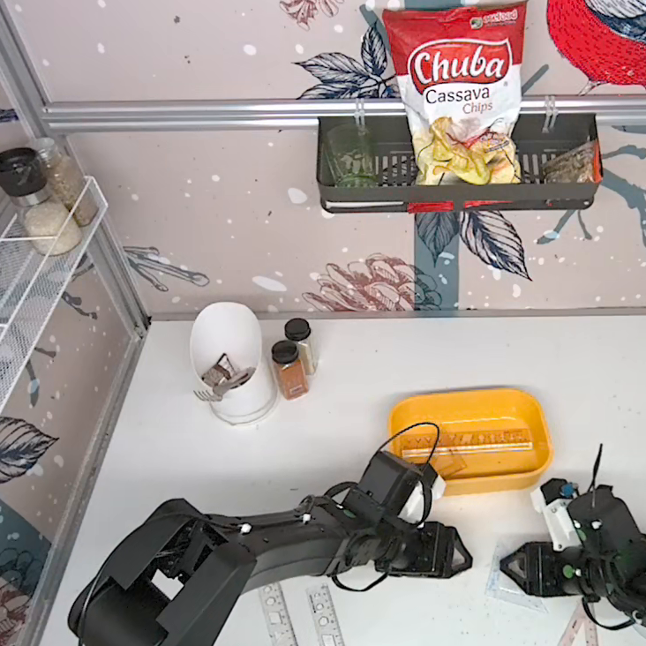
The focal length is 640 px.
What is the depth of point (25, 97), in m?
0.908
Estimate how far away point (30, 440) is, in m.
0.955
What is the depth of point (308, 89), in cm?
95.9
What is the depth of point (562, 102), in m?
0.928
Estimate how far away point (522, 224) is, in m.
1.163
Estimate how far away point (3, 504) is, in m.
0.891
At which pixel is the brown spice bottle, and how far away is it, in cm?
(293, 372), 106.0 cm
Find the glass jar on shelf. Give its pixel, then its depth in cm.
(65, 178), 86.3 cm
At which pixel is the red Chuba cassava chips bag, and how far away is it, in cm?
(459, 68), 82.0 cm
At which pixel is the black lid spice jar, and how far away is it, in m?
(20, 171), 0.785 m
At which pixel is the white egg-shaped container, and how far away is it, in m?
(227, 340), 1.024 m
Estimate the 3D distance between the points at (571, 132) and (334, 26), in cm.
37.1
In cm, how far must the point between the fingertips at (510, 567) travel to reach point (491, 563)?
3.2
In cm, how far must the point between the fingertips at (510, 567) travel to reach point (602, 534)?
21.4
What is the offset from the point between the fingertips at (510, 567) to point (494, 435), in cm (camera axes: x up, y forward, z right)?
16.7, 15.4, -0.2
